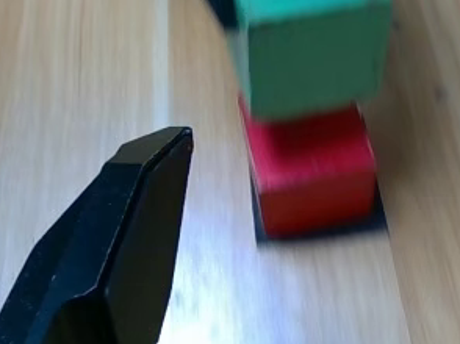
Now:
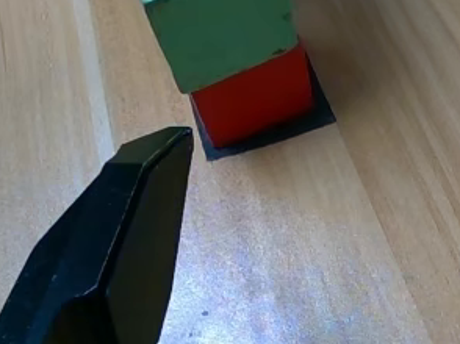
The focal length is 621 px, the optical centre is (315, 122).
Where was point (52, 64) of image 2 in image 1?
[123, 109]
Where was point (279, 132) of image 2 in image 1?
[330, 229]
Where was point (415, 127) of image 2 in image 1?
out of view
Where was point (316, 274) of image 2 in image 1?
out of view
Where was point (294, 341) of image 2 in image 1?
out of view
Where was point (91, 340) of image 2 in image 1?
on the gripper
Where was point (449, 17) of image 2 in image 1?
out of view
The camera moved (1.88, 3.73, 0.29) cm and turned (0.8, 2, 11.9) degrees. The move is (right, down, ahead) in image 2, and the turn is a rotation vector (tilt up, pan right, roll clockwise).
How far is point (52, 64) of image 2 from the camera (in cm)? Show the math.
In image 1: (123, 109)
Lens distortion: small
Without the rotation = (123, 109) rotated by (-0.8, -2, -11.9) degrees = (101, 160)
Shift in y = 160 − 64 = 96 px
Pixels from centre = 160 − 122 = 38 px
Depth = (focal length × move down − pixels from centre × move ahead) ÷ shift = (621 × 3.73 − 38 × 0.29) ÷ 96 = (2316.33 − 11.02) ÷ 96 = 2305.31 ÷ 96 = 24.0 cm
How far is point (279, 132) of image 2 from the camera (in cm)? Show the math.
In image 1: (330, 229)
Lens distortion: small
Without the rotation = (330, 229) rotated by (-0.8, -2, -11.9) degrees = (331, 235)
Shift in y = 235 − 132 = 103 px
Pixels from centre = 235 − 122 = 113 px
Depth = (focal length × move down − pixels from centre × move ahead) ÷ shift = (621 × 3.73 − 113 × 0.29) ÷ 103 = (2316.33 − 32.77) ÷ 103 = 2283.56 ÷ 103 = 22.2 cm
